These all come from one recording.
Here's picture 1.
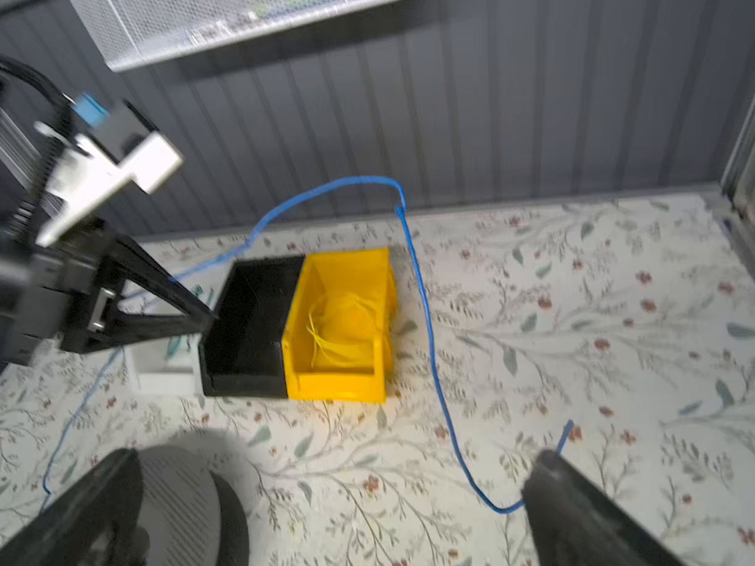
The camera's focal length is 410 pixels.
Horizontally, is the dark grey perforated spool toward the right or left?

left

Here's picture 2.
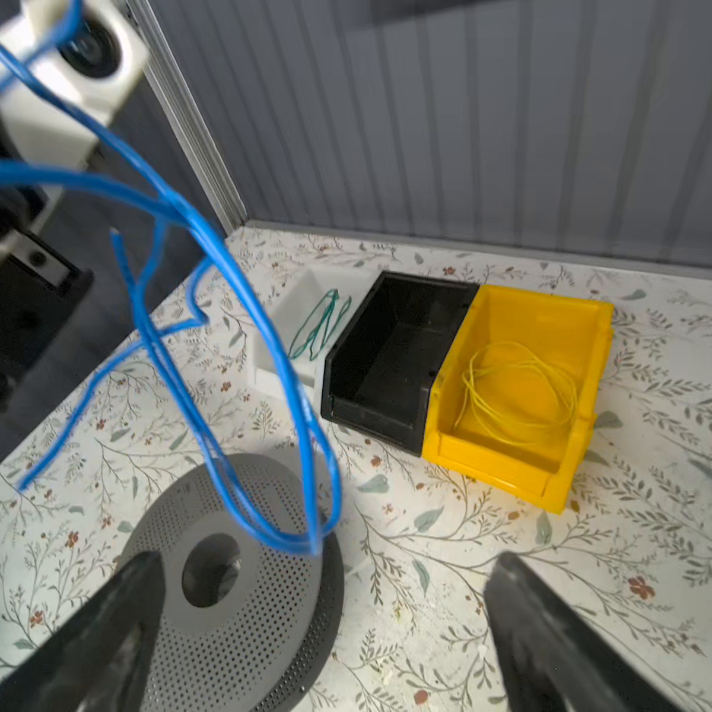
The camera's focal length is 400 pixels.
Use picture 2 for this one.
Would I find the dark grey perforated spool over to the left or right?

left

